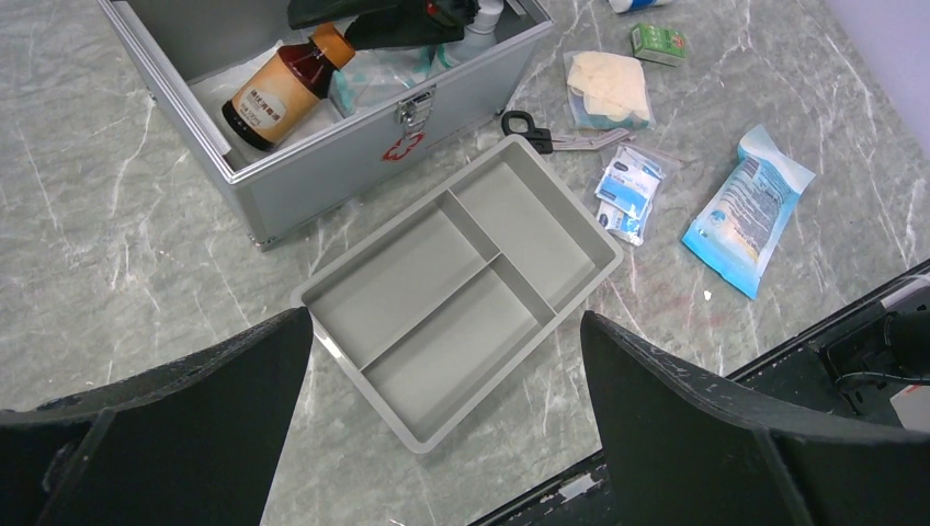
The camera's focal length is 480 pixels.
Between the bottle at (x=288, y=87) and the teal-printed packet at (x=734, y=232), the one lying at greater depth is the teal-printed packet.
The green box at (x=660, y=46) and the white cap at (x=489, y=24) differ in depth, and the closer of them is the white cap.
